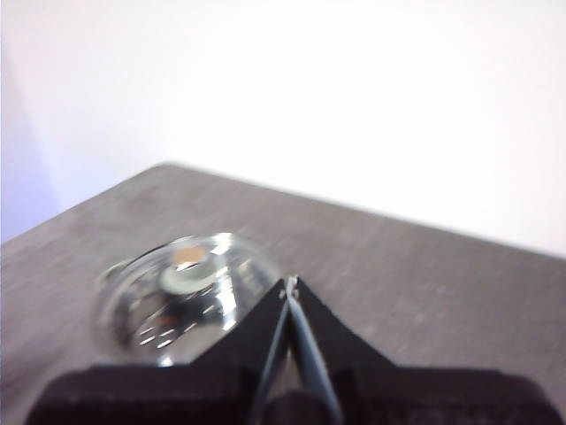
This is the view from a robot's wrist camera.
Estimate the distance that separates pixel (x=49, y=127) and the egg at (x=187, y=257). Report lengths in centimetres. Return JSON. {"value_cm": 115.8}
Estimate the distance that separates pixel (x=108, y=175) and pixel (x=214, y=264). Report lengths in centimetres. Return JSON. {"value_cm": 99.0}
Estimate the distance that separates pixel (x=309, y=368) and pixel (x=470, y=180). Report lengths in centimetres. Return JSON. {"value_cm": 77.4}
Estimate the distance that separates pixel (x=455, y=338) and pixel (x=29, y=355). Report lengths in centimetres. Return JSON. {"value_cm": 63.8}
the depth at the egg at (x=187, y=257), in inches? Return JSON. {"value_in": 18.8}
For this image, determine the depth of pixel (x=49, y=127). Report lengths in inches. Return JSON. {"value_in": 53.0}
